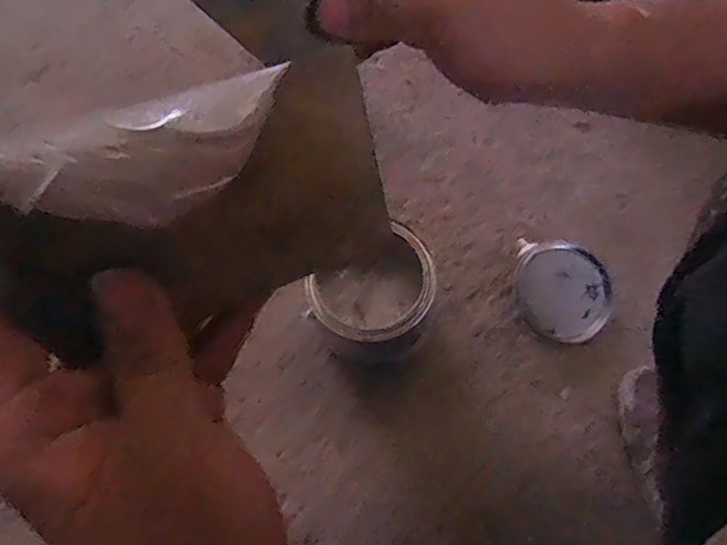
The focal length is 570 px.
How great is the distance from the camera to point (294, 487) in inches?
29.23

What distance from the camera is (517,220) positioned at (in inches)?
34.40

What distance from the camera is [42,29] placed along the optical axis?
948 mm

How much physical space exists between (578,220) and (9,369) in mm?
824

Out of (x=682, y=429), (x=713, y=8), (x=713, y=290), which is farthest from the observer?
(x=682, y=429)

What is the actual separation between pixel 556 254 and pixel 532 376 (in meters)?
0.177

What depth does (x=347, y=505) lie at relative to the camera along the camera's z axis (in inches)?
29.26

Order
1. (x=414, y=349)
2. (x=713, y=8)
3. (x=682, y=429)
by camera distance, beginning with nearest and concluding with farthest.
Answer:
(x=713, y=8) < (x=682, y=429) < (x=414, y=349)

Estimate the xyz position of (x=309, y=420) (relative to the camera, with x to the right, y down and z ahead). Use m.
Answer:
(-0.073, 0.200, 0.778)

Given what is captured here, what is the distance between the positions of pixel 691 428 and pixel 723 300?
0.126 meters

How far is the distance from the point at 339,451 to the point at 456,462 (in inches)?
6.34

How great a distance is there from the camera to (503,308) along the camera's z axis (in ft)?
2.704

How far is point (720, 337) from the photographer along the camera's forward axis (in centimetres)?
42.2

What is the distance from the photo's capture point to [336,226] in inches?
8.51

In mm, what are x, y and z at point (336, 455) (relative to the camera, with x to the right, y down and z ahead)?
(-36, 243, 765)

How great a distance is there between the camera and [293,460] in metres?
0.752

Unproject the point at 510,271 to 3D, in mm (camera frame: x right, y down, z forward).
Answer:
(213, -2, 827)

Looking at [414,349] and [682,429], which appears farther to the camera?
[414,349]

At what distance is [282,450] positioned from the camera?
75.1cm

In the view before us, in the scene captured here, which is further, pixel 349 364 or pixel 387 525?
pixel 349 364

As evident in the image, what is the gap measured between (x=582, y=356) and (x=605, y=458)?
0.138 m

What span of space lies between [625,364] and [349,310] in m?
0.407
